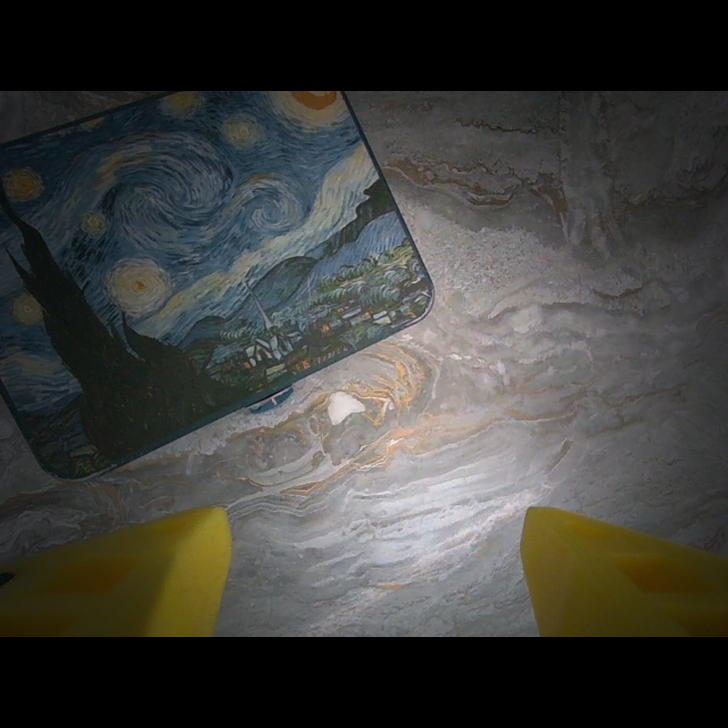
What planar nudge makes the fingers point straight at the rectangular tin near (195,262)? left: 2.9 in; up: 1.2 in
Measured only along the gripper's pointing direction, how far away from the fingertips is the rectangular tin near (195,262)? 4.3 in
